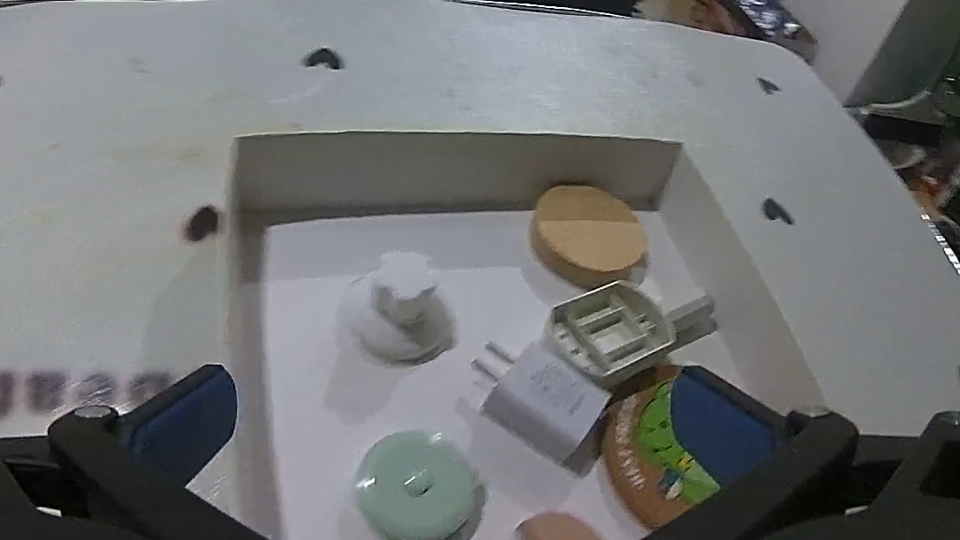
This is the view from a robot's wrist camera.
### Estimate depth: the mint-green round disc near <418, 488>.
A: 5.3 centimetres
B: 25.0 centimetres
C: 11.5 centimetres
B

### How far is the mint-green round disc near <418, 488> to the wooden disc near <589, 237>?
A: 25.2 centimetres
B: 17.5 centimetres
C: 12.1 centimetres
B

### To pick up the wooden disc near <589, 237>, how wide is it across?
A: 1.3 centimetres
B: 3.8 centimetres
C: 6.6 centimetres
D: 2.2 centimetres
C

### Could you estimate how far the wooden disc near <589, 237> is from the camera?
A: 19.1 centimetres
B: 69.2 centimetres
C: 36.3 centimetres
C

